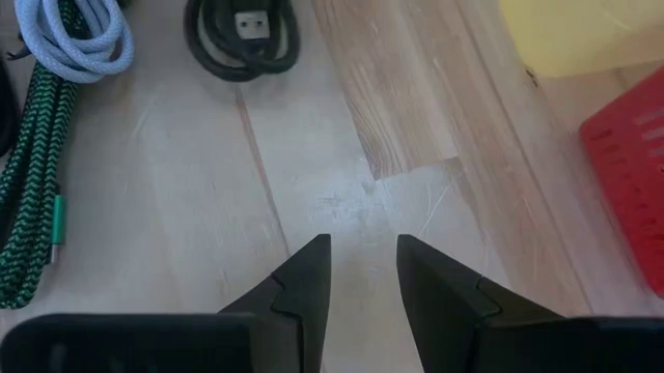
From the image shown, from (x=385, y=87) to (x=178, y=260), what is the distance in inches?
4.61

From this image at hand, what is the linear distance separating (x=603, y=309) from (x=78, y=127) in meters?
0.240

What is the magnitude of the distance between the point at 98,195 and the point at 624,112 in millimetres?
219

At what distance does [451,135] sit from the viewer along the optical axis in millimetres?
161

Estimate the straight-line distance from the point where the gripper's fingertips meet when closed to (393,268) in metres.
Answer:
0.039

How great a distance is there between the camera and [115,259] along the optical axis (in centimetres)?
12.4

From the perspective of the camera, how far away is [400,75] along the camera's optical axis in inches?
6.42

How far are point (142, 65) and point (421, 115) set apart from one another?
12.5cm

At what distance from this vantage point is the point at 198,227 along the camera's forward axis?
0.132 m

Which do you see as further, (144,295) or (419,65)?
(419,65)

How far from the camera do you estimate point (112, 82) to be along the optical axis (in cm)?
13.8

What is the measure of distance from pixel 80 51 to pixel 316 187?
0.097 metres

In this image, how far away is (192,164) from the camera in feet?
0.448

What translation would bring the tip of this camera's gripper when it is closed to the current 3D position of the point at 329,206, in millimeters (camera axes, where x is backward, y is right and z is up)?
(-33, -12, 11)

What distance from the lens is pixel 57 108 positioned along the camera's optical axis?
11.8 cm

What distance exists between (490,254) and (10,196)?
0.599ft

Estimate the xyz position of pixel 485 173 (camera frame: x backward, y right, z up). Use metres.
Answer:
(-0.159, 0.072, 0.007)

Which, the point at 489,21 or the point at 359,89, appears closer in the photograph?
the point at 359,89

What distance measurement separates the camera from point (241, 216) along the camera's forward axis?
5.33 inches

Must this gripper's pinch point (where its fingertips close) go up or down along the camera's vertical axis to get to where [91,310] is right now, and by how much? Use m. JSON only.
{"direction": "down", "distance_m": 0.025}

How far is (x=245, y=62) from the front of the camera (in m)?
0.137

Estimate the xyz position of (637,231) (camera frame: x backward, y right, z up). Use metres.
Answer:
(-0.155, 0.141, -0.020)

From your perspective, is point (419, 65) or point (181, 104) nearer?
point (181, 104)

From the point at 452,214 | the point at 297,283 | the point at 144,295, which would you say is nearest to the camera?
the point at 297,283

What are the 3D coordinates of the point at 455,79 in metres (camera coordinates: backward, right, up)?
(-0.168, 0.061, 0.055)

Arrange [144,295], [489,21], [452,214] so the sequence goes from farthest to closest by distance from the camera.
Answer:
[489,21] > [452,214] > [144,295]

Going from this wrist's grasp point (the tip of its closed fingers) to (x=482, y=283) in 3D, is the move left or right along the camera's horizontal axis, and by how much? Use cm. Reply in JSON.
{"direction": "right", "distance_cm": 2.2}
